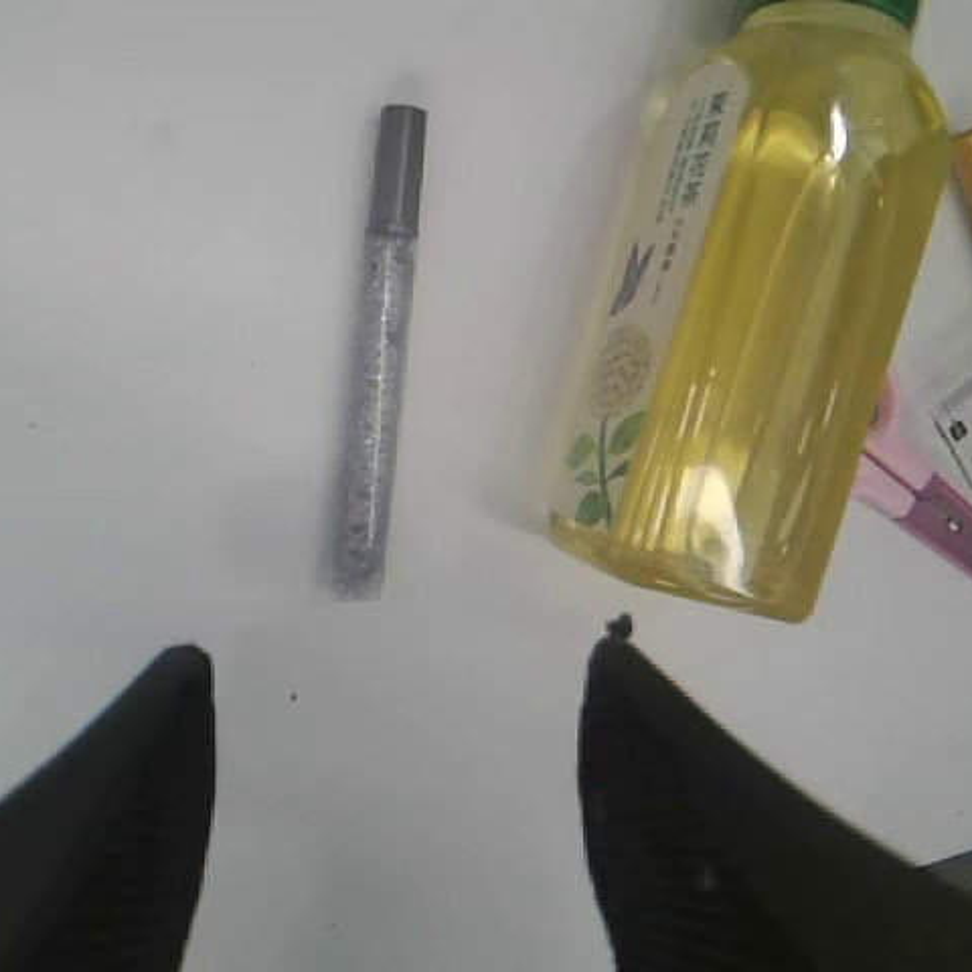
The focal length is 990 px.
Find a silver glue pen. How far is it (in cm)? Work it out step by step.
Location: (369, 456)
Opposite edges: (354, 599), (406, 106)
Size in pixels = sqrt((406 - 354)^2 + (599 - 106)^2) = 496 px
Actual size ≈ 12.8 cm
Depth = focal length * actual size / size in pixels = 990 * 12.8 / 496 = 25.5 cm
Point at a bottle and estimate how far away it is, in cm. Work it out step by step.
Location: (796, 160)
Opposite edges: (625, 245), (898, 328)
Size in pixels = sqrt((898 - 625)^2 + (328 - 245)^2) = 285 px
Actual size ≈ 6.7 cm
Depth = focal length * actual size / size in pixels = 990 * 6.7 / 285 = 23.3 cm
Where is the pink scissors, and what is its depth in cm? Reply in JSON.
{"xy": [900, 484], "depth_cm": 29.8}
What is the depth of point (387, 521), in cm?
26.4
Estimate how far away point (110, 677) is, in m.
0.26
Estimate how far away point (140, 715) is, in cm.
9.8
